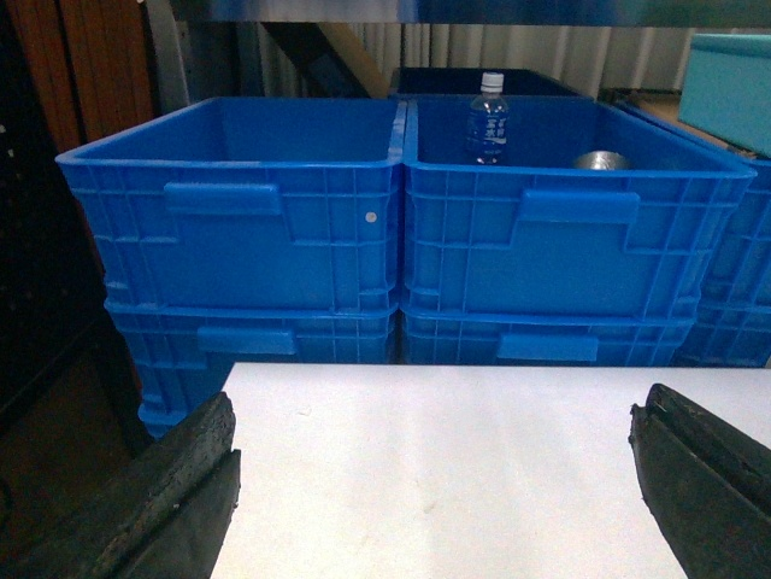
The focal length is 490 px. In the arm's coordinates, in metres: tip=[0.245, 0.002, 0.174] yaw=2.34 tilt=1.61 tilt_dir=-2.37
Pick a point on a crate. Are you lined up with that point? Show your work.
Crate: pixel (229, 202)
Spot straight below the gripper: below the picture
Gap right in the picture: about -0.155 m
Gap up in the picture: about 0.338 m
Picture right, in the arm's axes = (cos(yaw), sin(yaw)) = (cos(2.34), sin(2.34)) = (-0.696, 0.718)
Picture up, in the arm's axes = (-sin(yaw), cos(yaw)) = (-0.718, -0.696)
Move = gap right * picture right + gap up * picture up = -0.155 * (-0.696, 0.718) + 0.338 * (-0.718, -0.696) = (-0.135, -0.347) m
New position = tip + move = (0.245, 0.002) + (-0.135, -0.347) = (0.110, -0.345) m
Length of the move = sqrt((-0.135)^2 + (-0.347)^2) = 0.372 m
Lined up (within 0.02 m)? 0.372 >= 0.02, so no
